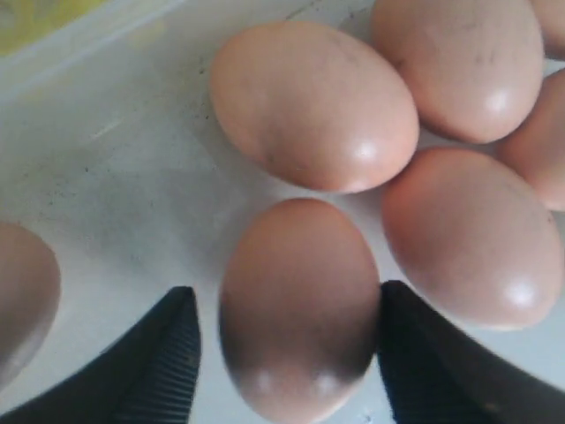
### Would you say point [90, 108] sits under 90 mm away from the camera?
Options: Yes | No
No

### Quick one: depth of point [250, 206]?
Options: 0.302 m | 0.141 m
0.141 m

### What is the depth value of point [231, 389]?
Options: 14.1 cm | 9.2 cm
14.1 cm

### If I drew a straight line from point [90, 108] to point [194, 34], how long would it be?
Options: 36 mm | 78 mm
36 mm

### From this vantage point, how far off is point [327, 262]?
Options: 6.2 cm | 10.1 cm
10.1 cm

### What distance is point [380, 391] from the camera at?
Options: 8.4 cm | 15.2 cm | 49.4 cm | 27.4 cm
15.2 cm

